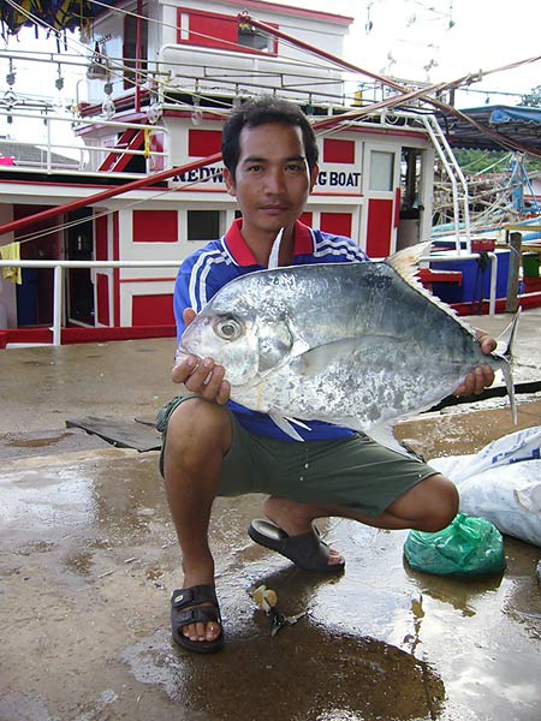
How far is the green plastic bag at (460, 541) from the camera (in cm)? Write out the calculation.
Endpoints: (403, 546), (504, 547)
Actual span ≈ 33.4 cm
Span in pixels = √((504 - 403)² + (547 - 546)²) = 101 px
Focal length ≈ 680 px
Depth = focal length × actual span / span in pixels = 680 × 33.4 / 101 = 224.9 cm
